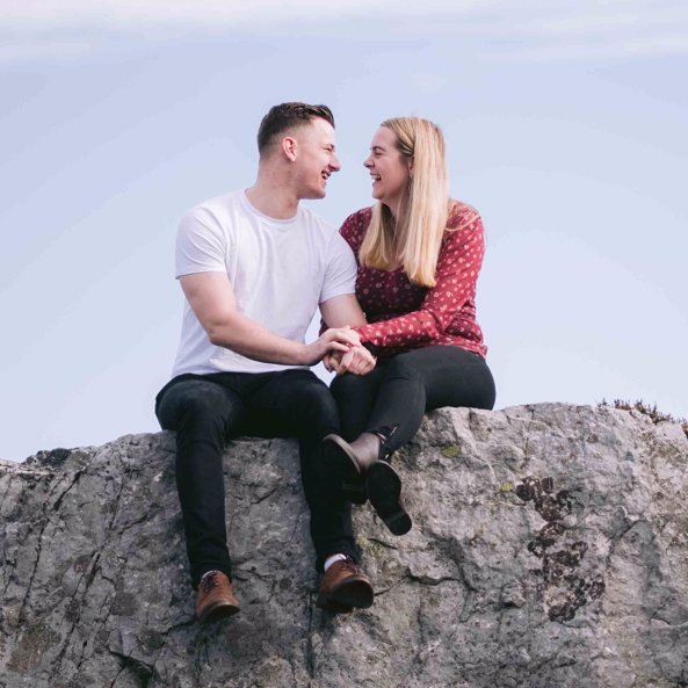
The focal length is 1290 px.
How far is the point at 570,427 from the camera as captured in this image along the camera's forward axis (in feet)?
30.5

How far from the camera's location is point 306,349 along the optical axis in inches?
342

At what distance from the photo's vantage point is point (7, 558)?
9256mm

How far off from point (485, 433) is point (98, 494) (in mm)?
2799

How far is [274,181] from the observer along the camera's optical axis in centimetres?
932

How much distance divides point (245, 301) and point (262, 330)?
0.41 metres

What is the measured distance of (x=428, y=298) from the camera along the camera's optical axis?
9.06 m

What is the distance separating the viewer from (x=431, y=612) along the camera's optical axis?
8.68 m

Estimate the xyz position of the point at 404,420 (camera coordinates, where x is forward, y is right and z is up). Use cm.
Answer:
(830, 39, -49)

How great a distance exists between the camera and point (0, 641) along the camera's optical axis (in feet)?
29.6

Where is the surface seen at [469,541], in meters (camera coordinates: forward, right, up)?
(8.86, 0.86, -1.36)

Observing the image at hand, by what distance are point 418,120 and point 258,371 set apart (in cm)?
222

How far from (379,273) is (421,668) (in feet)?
9.23

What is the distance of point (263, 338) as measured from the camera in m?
8.61

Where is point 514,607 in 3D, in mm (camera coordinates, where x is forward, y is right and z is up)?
(8685, 1152, -1778)

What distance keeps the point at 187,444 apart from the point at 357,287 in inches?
73.7

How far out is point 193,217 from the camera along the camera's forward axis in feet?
29.2

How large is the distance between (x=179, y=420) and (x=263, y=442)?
0.75 metres
